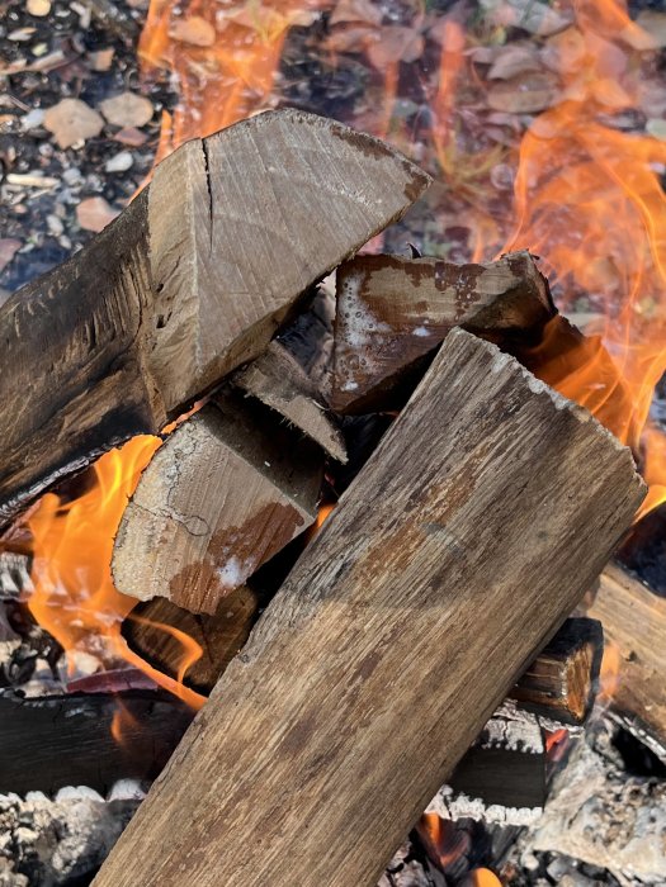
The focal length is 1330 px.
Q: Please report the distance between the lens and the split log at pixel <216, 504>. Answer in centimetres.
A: 78.1 centimetres
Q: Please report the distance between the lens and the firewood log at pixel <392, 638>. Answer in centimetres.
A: 74.1 centimetres
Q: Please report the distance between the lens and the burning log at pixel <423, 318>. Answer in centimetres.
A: 81.2 centimetres
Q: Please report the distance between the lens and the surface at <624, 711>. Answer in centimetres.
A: 93.7 centimetres
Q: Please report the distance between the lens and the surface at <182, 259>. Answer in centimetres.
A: 75.2 centimetres
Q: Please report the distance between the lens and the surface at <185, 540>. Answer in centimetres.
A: 78.3 centimetres
